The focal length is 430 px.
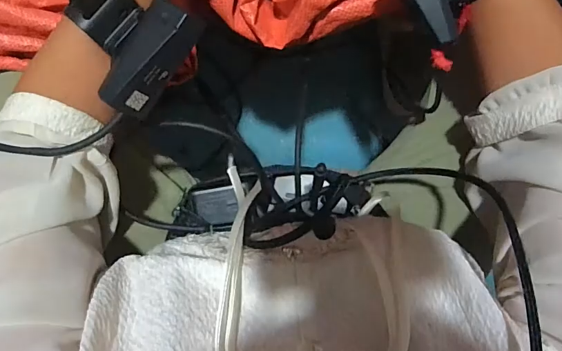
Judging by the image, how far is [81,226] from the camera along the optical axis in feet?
0.85

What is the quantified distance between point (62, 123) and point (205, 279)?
0.13m

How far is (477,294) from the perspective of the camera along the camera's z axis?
0.21 m

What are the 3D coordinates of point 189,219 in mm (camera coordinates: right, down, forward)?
(-73, 37, 336)

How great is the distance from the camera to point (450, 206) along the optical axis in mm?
351

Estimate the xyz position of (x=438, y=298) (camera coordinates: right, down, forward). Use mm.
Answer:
(91, 73, 228)

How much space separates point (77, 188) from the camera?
0.25 metres

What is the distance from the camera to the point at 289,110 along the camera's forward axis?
73.4cm

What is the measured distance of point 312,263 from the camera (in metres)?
0.25

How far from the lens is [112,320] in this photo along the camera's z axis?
214 millimetres

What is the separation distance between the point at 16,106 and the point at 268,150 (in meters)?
0.54

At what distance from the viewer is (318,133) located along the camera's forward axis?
75.4cm

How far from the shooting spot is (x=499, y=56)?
0.24m

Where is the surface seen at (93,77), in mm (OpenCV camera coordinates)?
(-114, -57, 235)

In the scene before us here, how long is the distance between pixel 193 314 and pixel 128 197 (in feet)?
0.47
